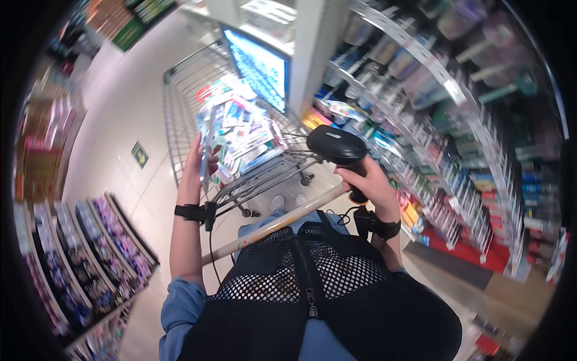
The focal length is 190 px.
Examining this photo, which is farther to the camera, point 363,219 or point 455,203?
point 455,203

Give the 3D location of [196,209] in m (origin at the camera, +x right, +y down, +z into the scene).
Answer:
(-0.215, 0.052, 0.369)

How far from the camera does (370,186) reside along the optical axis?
289 mm

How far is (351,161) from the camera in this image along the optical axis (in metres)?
0.28

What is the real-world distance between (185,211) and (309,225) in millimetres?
288

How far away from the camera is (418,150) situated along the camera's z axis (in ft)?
1.89

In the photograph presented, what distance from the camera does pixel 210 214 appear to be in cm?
39.3

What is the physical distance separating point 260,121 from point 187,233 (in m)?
0.61

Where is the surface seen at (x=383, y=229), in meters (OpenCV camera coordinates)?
(0.171, 0.082, 0.310)

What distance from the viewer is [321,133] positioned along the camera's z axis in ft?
0.98

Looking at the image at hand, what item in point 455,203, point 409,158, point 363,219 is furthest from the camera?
point 409,158

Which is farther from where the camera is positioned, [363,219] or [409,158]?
[409,158]

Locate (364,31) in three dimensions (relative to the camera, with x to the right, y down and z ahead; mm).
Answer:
(251, -539, 438)

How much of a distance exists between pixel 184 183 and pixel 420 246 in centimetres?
179.2

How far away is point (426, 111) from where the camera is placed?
584 millimetres

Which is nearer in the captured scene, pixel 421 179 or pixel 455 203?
pixel 455 203

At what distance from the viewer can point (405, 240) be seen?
1537 mm

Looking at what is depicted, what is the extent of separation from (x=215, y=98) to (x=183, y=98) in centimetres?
19.0

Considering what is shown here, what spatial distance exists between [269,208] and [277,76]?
916 millimetres

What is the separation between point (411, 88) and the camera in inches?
18.79

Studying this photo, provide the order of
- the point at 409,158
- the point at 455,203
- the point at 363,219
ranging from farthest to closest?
the point at 409,158 > the point at 455,203 > the point at 363,219

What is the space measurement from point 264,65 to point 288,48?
0.985 ft

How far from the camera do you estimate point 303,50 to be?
0.47 meters
